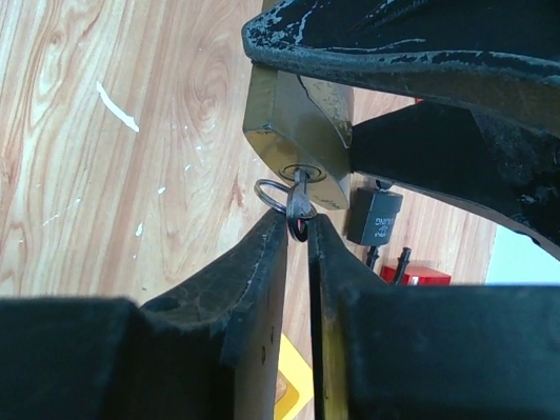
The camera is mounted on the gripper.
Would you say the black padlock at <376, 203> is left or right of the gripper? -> Right.
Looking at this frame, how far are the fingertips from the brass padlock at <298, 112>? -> 3.7 centimeters.
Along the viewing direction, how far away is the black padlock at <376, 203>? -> 38.9 centimeters.
